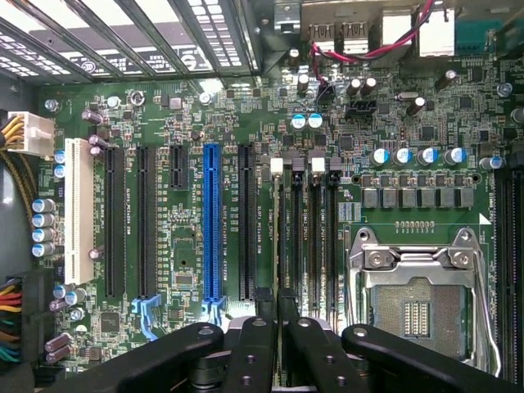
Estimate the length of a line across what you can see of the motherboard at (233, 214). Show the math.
Real span ≈ 26.4 cm
Opposite edges: (56, 215), (496, 214)
Span in the image = √((496 - 56)² + (215 - 214)²) = 440 px
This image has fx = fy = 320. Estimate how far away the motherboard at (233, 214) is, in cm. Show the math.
Depth = focal length × real span / span in the image = 320 × 26.4 / 440 = 19.2 cm
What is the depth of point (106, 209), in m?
0.20
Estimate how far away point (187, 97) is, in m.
0.20
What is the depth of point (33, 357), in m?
0.18
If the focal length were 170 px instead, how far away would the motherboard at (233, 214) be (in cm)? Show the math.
Depth = focal length × real span / span in the image = 170 × 26.4 / 440 = 10.2 cm
